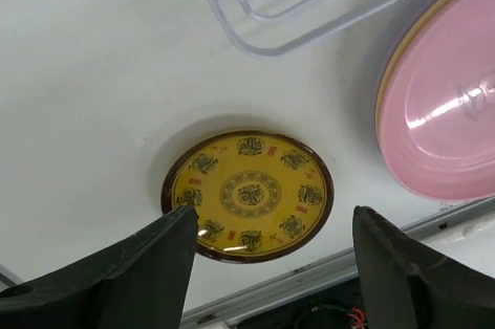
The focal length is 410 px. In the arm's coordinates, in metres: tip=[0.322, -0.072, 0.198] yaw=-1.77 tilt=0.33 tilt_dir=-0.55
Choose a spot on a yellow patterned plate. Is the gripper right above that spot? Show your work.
Yellow patterned plate: pixel (248, 193)
Where the gripper would land: (250, 59)
Error right in the image ≈ -0.008 m
Error up in the image ≈ -0.126 m
Image right, in the arm's axes = (cos(yaw), sin(yaw)) = (cos(-1.77), sin(-1.77)) = (-0.198, -0.980)
Image up, in the arm's axes = (-sin(yaw), cos(yaw)) = (0.980, -0.198)
Move = error right × image right + error up × image up = -0.008 × (-0.198, -0.980) + (-0.126) × (0.980, -0.198) = (-0.122, 0.033) m
Goal = tip + move = (0.322, -0.072) + (-0.122, 0.033) = (0.200, -0.039) m
Distance to move = √((-0.122)² + 0.033²) = 0.126 m
Lined up (within 0.02 m)? 0.126 ≥ 0.02, so no
